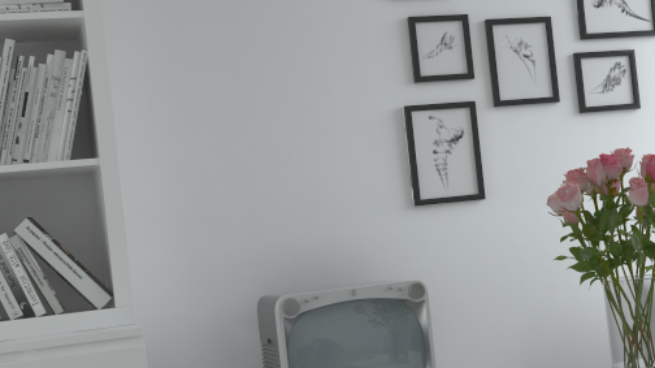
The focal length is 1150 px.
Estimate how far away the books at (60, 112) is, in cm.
303.2
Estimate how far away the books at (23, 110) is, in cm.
299.2
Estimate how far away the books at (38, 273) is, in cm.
294.9
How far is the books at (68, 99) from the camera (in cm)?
303.3
